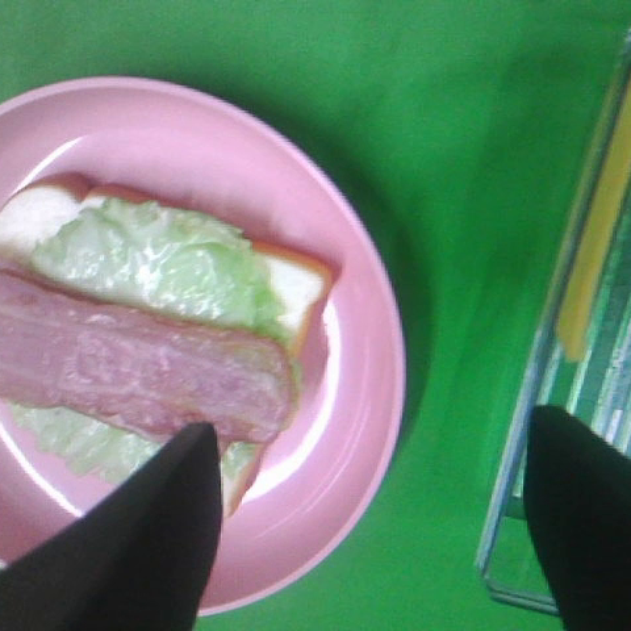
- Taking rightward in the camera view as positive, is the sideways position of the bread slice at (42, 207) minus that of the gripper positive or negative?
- Negative
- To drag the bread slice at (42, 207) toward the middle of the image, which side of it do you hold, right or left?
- Right
